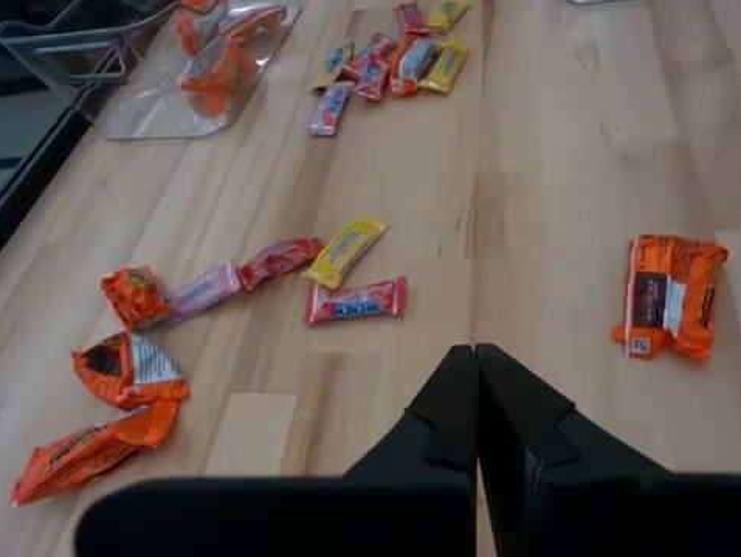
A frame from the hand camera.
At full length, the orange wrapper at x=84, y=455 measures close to 8 cm.
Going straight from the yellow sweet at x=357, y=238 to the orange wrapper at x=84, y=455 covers 19 cm.
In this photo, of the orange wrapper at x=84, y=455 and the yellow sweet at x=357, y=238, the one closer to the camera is the orange wrapper.
